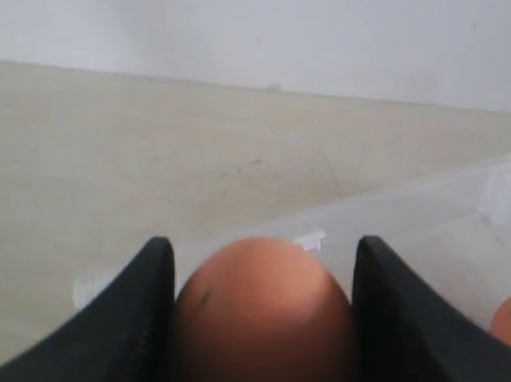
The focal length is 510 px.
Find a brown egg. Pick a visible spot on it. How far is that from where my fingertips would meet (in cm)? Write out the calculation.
Where the fingertips would meet: at (266, 273), depth ≈ 12.0 cm
Brown egg: at (264, 335), depth ≈ 9.1 cm
Ahead = object depth - fingertip depth = 9.1 - 12.0 = -2.9 cm
Right of the fingertips ≈ 0.0 cm
Down from the fingertips ≈ 0.3 cm
Distance = √(ahead² + right² + down²) = √((-2.9)² + 0.0² + 0.3²) = 2.9 cm
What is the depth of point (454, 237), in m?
0.440
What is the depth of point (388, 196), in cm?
40.1
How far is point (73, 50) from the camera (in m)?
0.669
